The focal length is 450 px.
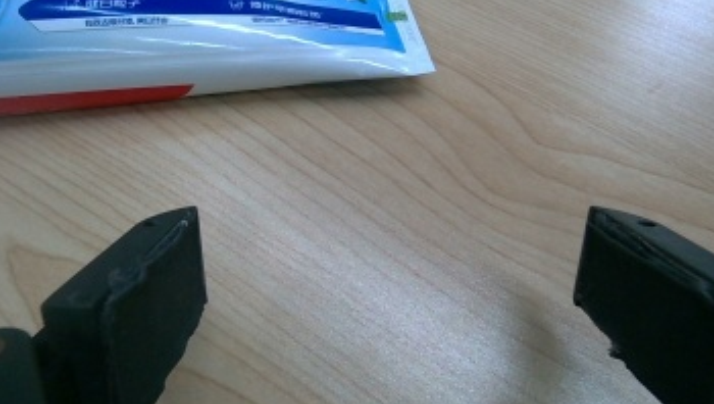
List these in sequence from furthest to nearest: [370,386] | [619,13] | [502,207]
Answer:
[619,13], [502,207], [370,386]

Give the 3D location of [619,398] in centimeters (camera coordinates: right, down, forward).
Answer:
(6.2, 4.6, 10.4)

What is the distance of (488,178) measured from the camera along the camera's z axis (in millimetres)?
135

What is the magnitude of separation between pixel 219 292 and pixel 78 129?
0.08m

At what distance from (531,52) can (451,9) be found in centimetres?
3.6

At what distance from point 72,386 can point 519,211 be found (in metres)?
0.11

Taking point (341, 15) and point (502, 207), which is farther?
point (341, 15)

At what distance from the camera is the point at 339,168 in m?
0.14

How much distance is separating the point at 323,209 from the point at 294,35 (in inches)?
2.22

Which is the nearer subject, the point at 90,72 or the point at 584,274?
the point at 584,274

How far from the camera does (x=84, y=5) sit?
0.13m

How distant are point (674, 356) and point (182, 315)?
0.08 metres

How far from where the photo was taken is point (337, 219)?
0.422 ft

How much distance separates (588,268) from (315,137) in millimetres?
88

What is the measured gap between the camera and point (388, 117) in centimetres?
14.8

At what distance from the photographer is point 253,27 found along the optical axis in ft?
0.45

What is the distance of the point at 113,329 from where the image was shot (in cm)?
6.0

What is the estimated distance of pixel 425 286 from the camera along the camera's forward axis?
11.9 cm

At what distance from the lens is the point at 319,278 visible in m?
0.12

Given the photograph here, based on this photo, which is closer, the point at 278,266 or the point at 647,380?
the point at 647,380

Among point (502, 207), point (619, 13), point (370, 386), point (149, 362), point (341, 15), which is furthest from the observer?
point (619, 13)

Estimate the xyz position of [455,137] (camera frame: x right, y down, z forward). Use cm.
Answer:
(3.2, -2.1, 14.3)

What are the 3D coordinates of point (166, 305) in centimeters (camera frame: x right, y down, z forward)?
(-3.3, 1.8, 7.6)
